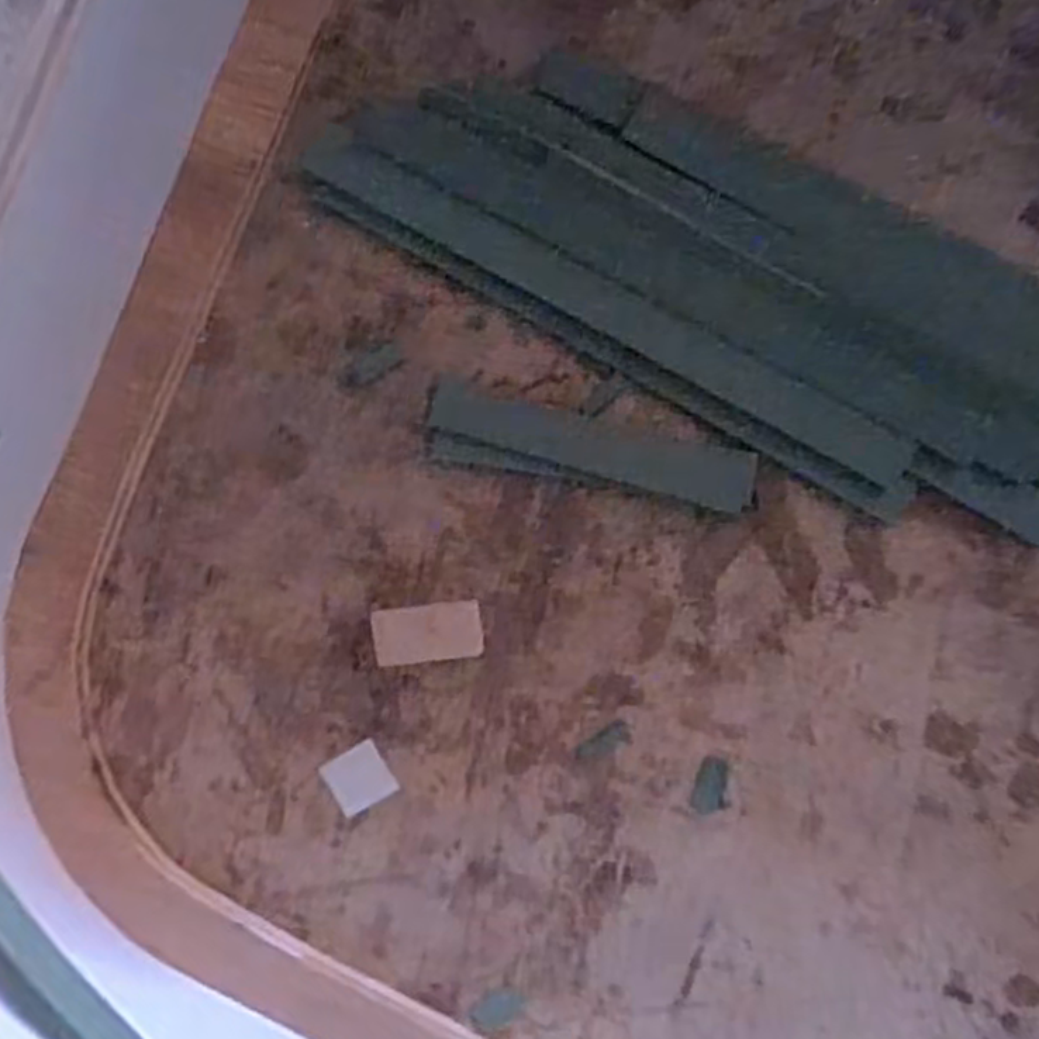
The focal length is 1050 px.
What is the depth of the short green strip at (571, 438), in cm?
39.3
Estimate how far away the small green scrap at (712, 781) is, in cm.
40.1
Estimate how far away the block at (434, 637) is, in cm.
40.8
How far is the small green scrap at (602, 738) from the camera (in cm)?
40.3
